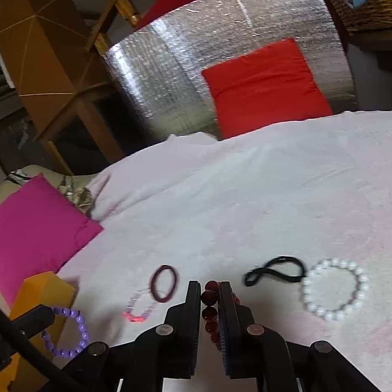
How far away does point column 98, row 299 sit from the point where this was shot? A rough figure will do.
~0.31 m
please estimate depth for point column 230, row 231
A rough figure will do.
~0.29 m
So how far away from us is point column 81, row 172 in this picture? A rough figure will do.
~1.02 m
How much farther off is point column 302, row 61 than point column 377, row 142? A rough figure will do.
~0.33 m
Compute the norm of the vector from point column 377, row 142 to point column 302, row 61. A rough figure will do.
~0.52 m
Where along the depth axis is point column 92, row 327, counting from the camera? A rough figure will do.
~0.26 m
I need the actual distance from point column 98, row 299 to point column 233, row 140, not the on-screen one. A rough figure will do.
~0.49 m
